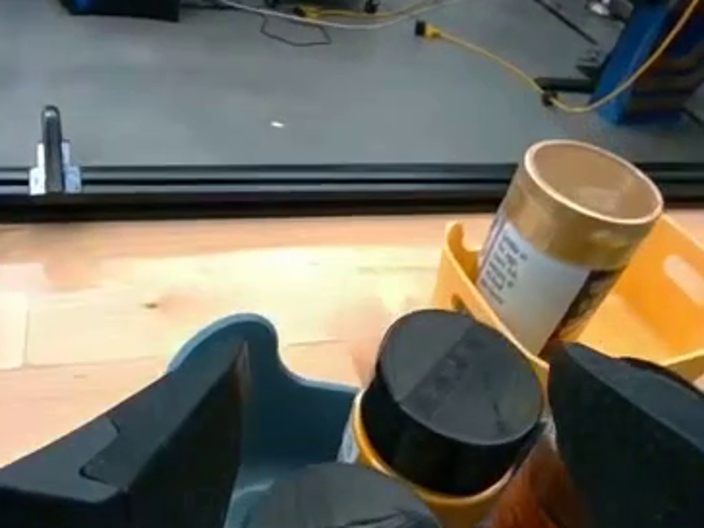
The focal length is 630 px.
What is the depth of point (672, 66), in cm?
281.3
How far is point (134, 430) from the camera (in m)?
0.071
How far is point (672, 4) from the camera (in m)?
2.597
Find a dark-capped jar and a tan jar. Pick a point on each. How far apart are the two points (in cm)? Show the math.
Dark-capped jar: pixel (449, 395), depth ≈ 15.9 cm
Tan jar: pixel (567, 240), depth ≈ 24.9 cm
Offset across the image ≈ 7.7 cm
Depth offset = 24.9 - 15.9 = 9.0 cm
Distance = √(offset across the image² + depth offset²) = √(7.7² + 9.0²) = 11.8 cm
